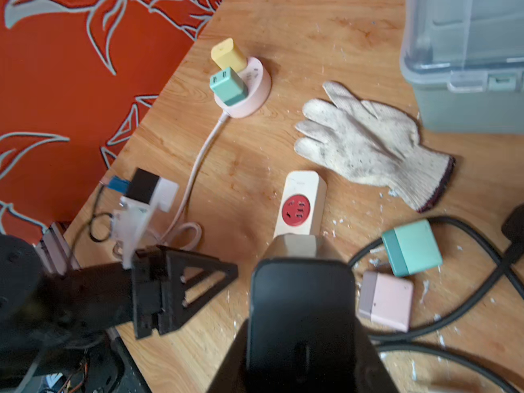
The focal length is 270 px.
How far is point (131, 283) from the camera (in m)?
0.253
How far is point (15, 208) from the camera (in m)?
0.548
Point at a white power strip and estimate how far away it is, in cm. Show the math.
Location: (299, 219)
Endpoints: (280, 201), (323, 209)
Apparent span = sqrt((323 - 280)^2 + (209 - 201)^2) = 44 px
Real span ≈ 5.2 cm
Depth = focal length * real span / apparent span = 270 * 5.2 / 44 = 31.9 cm
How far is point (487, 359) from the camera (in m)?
0.225
